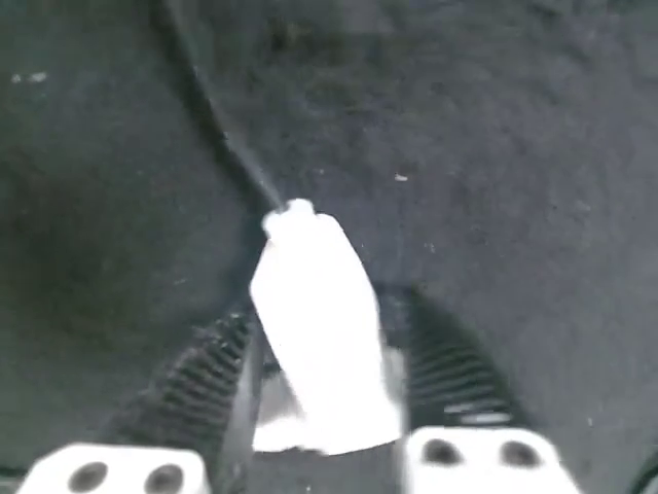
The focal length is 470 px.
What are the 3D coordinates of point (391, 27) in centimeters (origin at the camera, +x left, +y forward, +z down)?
(-1.4, 9.5, -4.3)

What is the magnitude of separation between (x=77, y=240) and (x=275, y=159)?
52mm

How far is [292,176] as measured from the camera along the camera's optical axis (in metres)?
0.108

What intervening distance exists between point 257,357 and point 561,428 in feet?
0.334

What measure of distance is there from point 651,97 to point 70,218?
0.134 m

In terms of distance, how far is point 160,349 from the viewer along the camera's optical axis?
128mm

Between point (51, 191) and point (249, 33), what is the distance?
58 millimetres

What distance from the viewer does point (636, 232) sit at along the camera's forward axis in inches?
4.57

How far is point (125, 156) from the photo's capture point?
0.106 meters

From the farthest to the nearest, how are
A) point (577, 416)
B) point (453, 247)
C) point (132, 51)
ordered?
point (577, 416) → point (453, 247) → point (132, 51)

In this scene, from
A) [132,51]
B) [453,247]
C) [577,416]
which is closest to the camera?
[132,51]

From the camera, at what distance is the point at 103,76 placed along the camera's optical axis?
0.321 ft

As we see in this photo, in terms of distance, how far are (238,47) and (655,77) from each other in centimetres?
8.9

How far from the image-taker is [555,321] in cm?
12.8

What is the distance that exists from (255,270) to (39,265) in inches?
2.09

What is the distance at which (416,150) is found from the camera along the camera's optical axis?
106 millimetres

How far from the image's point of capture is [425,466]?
73 millimetres

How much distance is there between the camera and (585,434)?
0.148 m

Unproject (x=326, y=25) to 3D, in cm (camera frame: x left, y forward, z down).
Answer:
(-0.1, 9.4, -4.3)

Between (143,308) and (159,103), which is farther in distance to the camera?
(143,308)

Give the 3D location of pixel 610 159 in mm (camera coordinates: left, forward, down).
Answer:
(-66, 108, -18)
